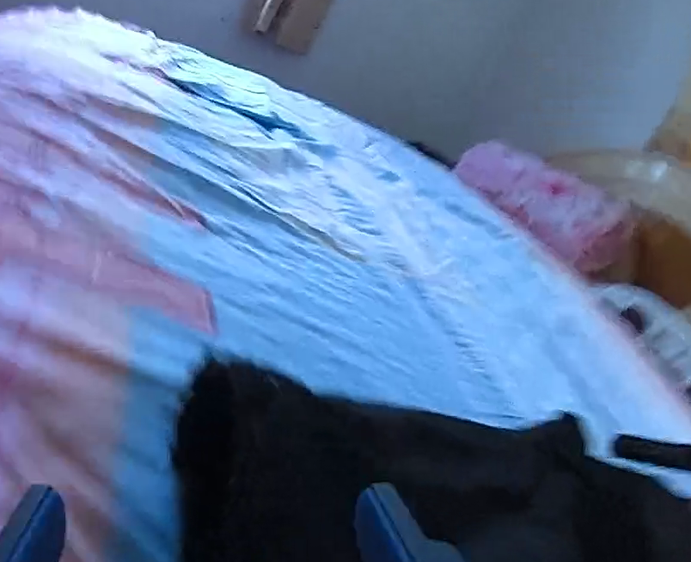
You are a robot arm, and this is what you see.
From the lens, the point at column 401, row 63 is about 2.409 meters away.
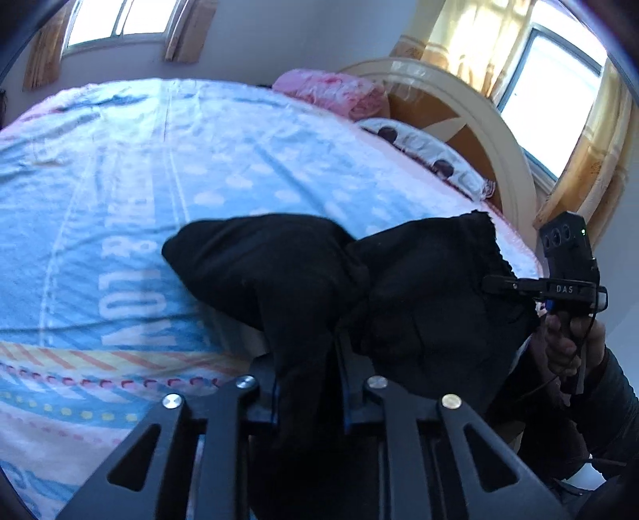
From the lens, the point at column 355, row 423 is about 0.064 meters away.
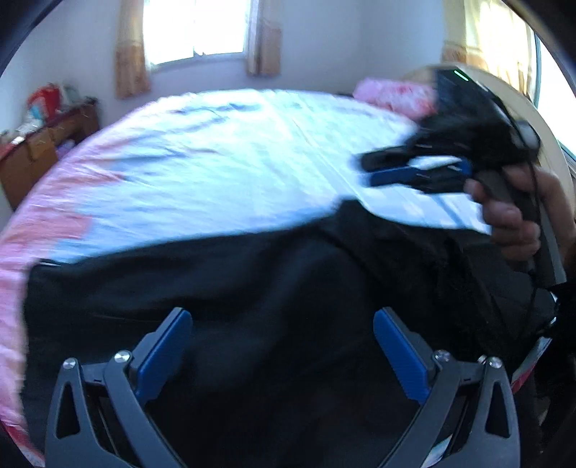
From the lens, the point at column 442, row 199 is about 0.280 meters away.
